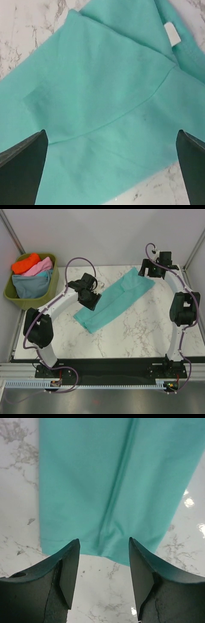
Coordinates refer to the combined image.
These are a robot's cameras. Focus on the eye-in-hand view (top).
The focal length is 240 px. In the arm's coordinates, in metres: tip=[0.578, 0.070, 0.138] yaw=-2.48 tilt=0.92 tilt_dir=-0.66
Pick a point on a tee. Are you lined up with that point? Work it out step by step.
Tee: pixel (103, 98)
Spot straight below the gripper: (144, 124)
Gap right in the image ≈ -0.048 m
Gap up in the image ≈ 0.030 m
Image right, in the arm's axes = (cos(yaw), sin(yaw)) = (cos(-2.48), sin(-2.48)) = (-0.789, -0.614)
Image up, in the arm's axes = (-sin(yaw), cos(yaw)) = (0.614, -0.789)
Move = gap right × image right + gap up × image up = -0.048 × (-0.789, -0.614) + 0.030 × (0.614, -0.789) = (0.056, 0.006) m
Goal = tip + move = (0.578, 0.070) + (0.056, 0.006) = (0.634, 0.076) m
Length of the move = √(0.056² + 0.006²) = 0.056 m
Lined up (within 0.02 m)? 0.056 ≥ 0.02, so no
